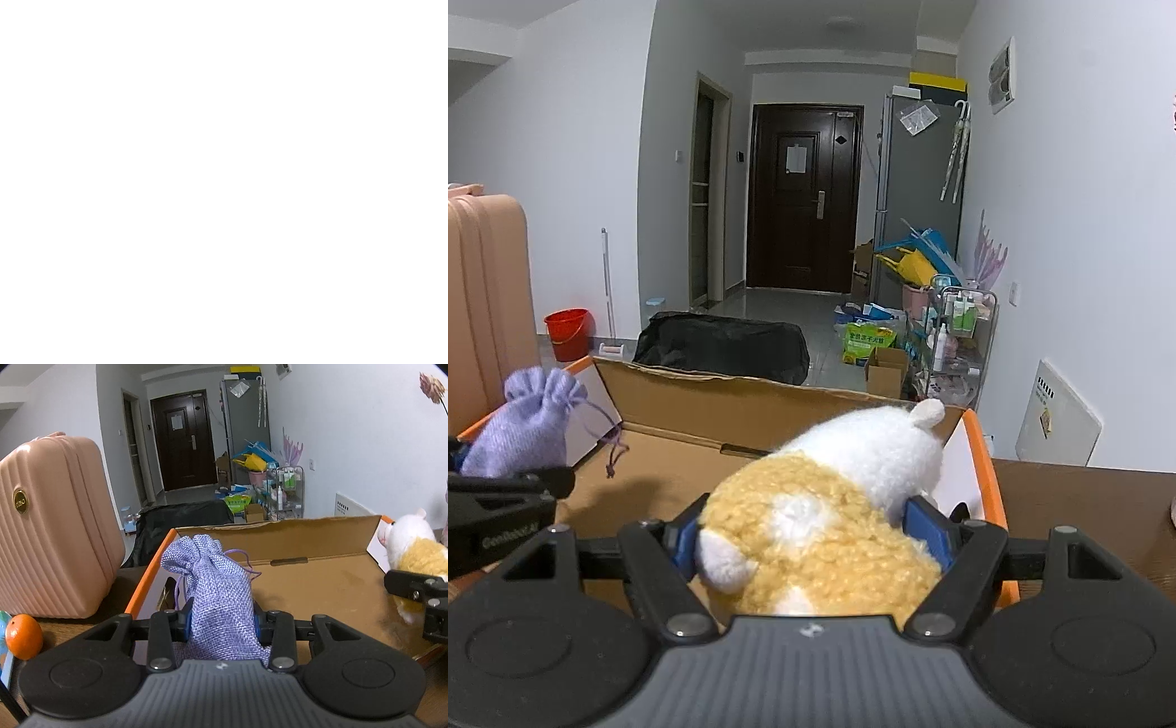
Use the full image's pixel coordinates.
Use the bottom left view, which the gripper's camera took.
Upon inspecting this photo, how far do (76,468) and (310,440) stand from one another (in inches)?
64.02

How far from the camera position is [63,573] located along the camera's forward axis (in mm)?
177

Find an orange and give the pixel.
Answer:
(24, 637)

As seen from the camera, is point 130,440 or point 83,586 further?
point 130,440

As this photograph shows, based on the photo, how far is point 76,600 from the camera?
19.6 centimetres

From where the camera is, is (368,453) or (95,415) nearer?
(368,453)

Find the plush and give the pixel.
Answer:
[411,549]

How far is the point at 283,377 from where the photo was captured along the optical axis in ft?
4.594

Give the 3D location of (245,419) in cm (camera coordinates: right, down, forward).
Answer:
(28.2, -164.4, 224.2)

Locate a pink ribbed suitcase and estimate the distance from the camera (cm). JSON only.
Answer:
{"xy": [50, 537], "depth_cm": 15.8}

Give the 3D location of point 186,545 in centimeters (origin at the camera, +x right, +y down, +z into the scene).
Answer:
(-2.8, -0.4, 16.0)

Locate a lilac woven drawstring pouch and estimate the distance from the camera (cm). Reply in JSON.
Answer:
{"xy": [216, 588], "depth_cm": 12.0}

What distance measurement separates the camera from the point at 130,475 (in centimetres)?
270.8

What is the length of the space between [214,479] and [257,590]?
14.360 feet

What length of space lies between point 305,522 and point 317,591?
0.095 metres

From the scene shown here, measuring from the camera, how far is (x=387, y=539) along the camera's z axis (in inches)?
5.88

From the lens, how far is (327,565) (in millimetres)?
283

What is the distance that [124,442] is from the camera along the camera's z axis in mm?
2432

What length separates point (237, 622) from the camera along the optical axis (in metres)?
0.105

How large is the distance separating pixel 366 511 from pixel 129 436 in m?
3.373

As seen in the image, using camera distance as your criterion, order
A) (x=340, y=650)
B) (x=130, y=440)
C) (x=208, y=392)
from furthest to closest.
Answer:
1. (x=208, y=392)
2. (x=130, y=440)
3. (x=340, y=650)
